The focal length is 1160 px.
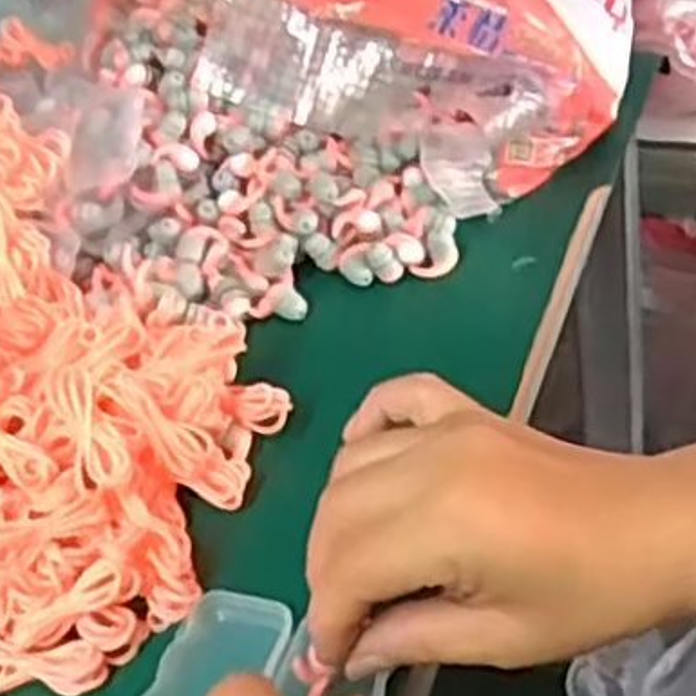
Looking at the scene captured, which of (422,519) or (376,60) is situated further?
(376,60)

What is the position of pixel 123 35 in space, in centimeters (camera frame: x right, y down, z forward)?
(-11.3, -15.8, 59.0)

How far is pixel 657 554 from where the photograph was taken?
32.5 centimetres

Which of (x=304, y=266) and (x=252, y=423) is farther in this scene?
(x=304, y=266)

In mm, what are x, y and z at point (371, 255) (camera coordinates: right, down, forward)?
(11, -42, 533)

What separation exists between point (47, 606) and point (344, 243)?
22.1 centimetres

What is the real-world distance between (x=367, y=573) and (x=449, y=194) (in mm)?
255

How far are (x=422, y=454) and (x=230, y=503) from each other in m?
0.121

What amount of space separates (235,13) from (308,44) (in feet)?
0.166

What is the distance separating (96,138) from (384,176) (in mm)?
139

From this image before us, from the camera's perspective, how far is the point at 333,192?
556 millimetres

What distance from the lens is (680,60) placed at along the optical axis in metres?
0.689

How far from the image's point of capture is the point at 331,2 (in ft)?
1.804

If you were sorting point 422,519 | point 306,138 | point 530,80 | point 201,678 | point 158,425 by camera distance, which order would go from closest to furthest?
point 422,519 → point 201,678 → point 158,425 → point 530,80 → point 306,138

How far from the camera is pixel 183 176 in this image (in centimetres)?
55.7

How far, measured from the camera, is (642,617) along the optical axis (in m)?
0.326

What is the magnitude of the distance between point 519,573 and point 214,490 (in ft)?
0.517

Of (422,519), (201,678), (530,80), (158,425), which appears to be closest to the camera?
(422,519)

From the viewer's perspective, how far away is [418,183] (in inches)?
22.31

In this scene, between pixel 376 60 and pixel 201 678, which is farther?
pixel 376 60

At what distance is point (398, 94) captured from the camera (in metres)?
0.573

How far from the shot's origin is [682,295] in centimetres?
83.0

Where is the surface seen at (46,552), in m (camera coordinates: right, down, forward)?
(-0.103, 0.069, 0.413)
